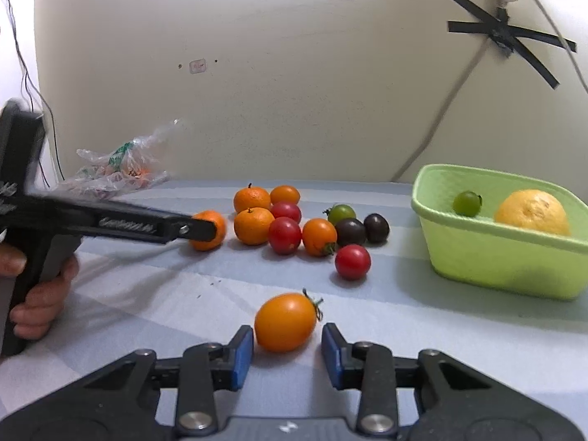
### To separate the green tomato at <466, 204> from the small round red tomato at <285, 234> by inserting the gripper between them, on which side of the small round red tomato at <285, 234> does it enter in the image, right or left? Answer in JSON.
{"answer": "right"}

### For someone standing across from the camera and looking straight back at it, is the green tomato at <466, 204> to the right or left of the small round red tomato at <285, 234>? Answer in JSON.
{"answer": "left"}

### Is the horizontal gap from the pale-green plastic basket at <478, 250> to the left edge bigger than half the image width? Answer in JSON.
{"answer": "yes"}

